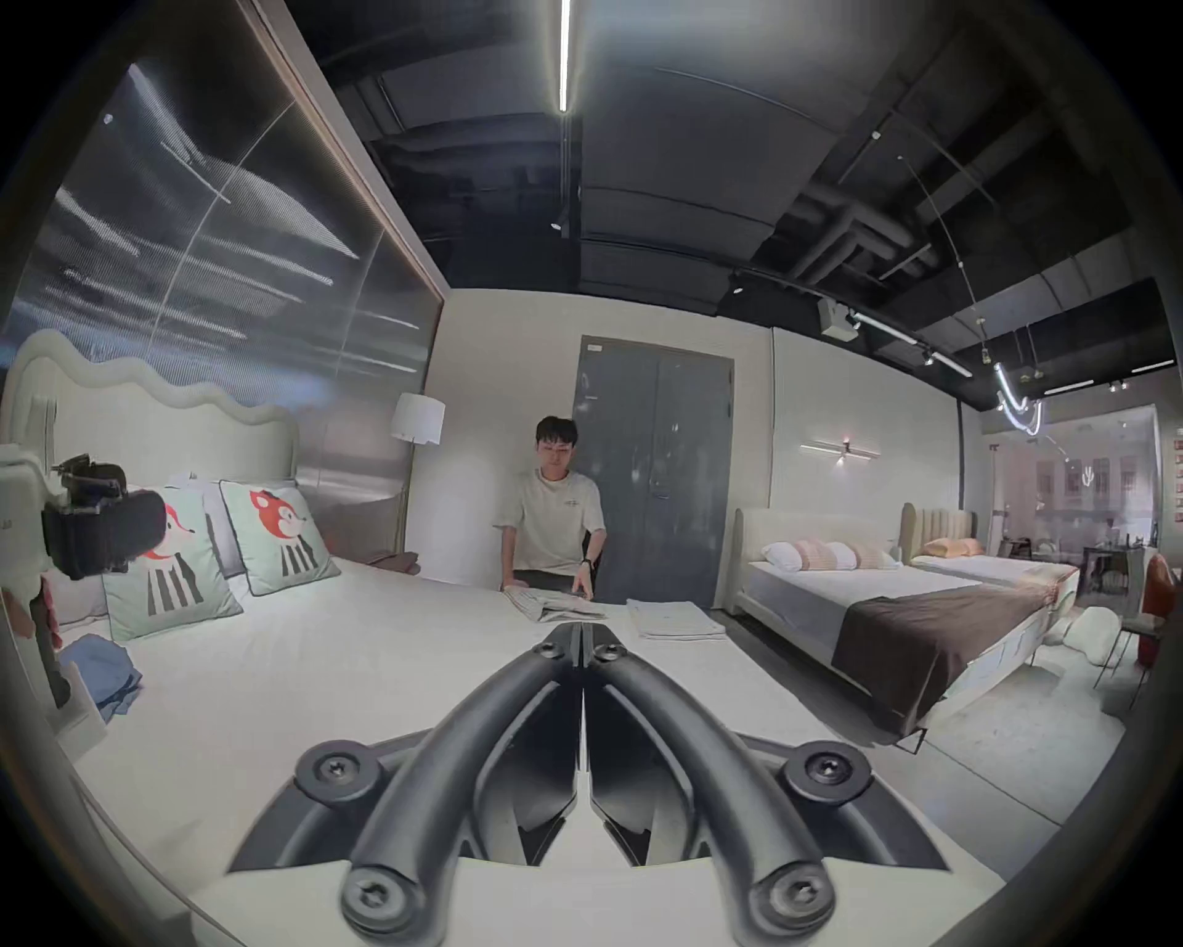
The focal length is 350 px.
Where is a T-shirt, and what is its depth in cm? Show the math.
Location: (552, 514)
Endpoints: (525, 569), (578, 473)
Apparent size = √((578 − 525)² + (569 − 473)²) = 110 px
True size ≈ 53.7 cm
Depth = focal length × true size / apparent size = 350 × 53.7 / 110 = 170.9 cm
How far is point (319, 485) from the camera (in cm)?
161.8
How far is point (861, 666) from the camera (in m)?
1.150
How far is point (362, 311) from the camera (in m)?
1.784
